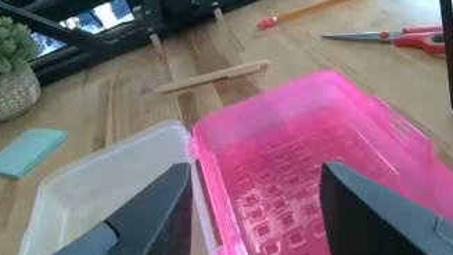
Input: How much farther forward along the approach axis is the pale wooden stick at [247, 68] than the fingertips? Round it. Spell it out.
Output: forty centimetres
